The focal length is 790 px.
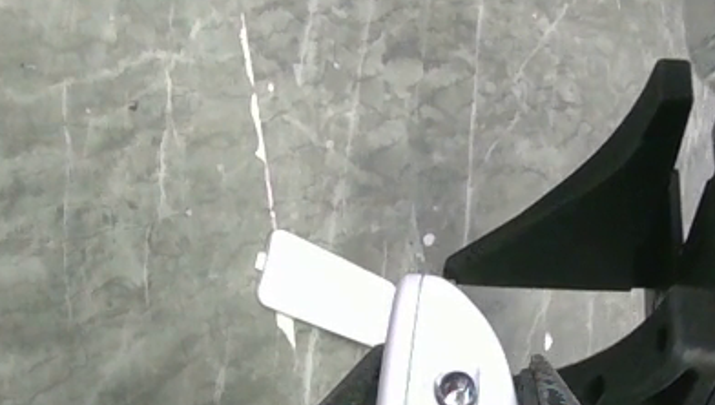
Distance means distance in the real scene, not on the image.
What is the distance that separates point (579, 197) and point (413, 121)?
10.4 cm

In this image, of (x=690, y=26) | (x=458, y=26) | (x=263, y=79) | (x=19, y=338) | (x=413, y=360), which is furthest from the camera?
(x=458, y=26)

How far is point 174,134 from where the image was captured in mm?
257

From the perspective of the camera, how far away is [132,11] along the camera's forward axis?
0.254 meters

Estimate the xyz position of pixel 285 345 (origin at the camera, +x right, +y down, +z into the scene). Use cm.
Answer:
(-2.4, 4.9, 27.5)

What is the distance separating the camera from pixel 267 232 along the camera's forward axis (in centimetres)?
27.7

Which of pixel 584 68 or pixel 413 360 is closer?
pixel 413 360

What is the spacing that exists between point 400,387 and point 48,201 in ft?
0.488

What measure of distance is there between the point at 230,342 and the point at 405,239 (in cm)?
9.8

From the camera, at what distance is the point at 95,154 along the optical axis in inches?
9.34

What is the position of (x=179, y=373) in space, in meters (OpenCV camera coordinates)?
(-0.052, 0.051, 0.243)

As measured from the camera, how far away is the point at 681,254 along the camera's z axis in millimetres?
227

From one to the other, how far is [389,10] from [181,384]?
0.183 metres

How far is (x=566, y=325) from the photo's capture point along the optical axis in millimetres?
418

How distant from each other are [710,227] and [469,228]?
16.6 centimetres

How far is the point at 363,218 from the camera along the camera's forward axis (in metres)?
0.314

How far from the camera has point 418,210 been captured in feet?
1.111

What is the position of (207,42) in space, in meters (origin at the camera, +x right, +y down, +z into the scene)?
(-0.047, -0.051, 0.272)

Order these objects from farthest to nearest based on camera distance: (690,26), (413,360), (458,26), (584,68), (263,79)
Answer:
(584,68)
(458,26)
(263,79)
(690,26)
(413,360)

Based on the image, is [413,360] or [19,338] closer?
[413,360]

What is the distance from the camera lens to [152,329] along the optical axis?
24.0 cm

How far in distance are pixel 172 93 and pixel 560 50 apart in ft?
0.899
